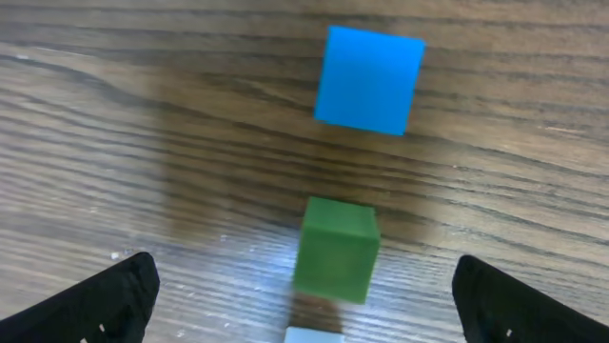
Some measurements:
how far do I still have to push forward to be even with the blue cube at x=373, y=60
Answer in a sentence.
For the fingertips to be even with the blue cube at x=373, y=60, the arm must advance 1.7 cm.
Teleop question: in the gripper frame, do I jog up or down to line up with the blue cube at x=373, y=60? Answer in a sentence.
In the gripper's frame, the vertical direction toward the blue cube at x=373, y=60 is up.
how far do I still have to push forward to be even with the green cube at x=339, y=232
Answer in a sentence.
For the fingertips to be even with the green cube at x=339, y=232, the arm must advance 0.5 cm.
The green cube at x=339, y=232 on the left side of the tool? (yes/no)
no
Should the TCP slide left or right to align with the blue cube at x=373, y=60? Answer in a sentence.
To reach the blue cube at x=373, y=60, the hand has to go right.
